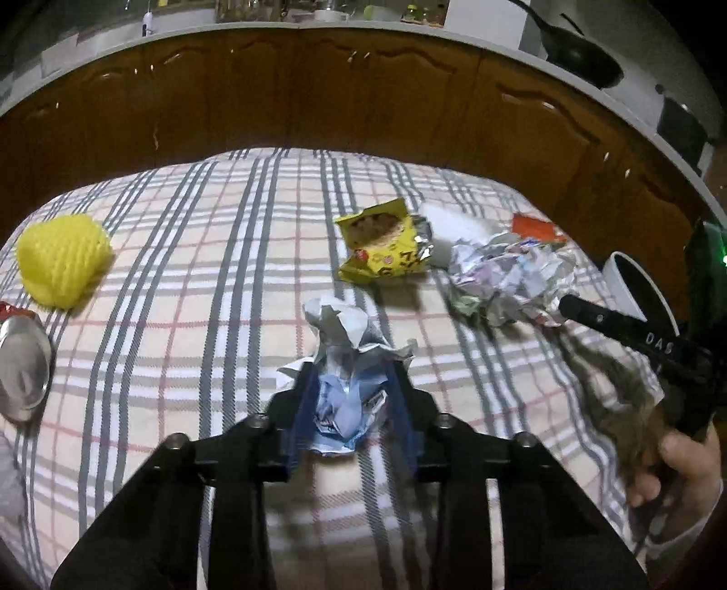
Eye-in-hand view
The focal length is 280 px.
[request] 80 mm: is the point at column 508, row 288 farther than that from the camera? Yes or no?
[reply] yes
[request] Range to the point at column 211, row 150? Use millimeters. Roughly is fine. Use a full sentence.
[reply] Measured from the camera, the point at column 211, row 150 is 1047 mm away.
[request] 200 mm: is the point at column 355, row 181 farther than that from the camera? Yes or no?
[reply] yes
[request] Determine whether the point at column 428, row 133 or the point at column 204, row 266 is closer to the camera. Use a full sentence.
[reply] Between the point at column 428, row 133 and the point at column 204, row 266, the one closer to the camera is the point at column 204, row 266.
